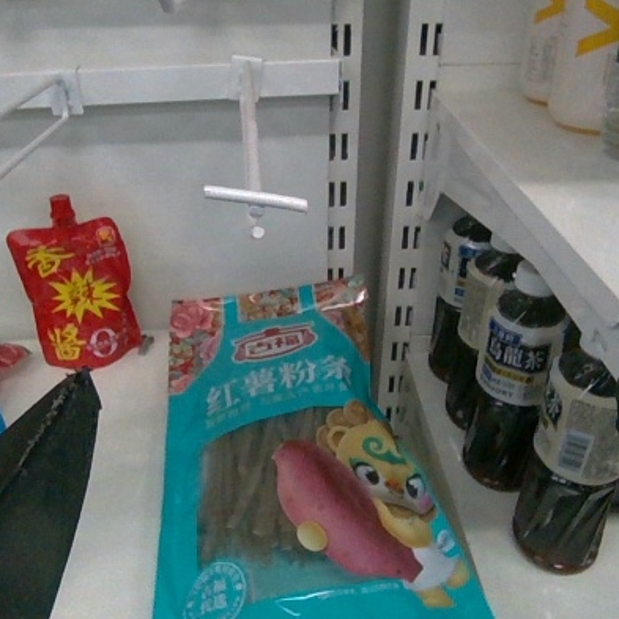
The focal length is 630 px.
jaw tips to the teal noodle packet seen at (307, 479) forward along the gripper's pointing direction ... 21.7 cm
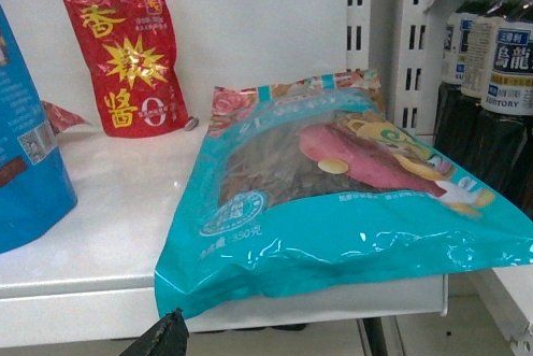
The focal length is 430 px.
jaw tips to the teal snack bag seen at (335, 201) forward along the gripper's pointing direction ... 14.1 cm
